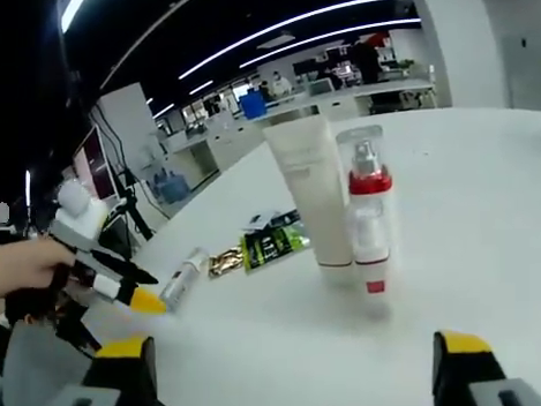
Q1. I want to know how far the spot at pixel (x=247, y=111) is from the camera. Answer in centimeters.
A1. 288.7

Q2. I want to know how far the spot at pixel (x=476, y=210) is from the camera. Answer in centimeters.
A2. 25.8

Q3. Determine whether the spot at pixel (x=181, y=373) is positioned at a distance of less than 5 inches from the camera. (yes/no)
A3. No.

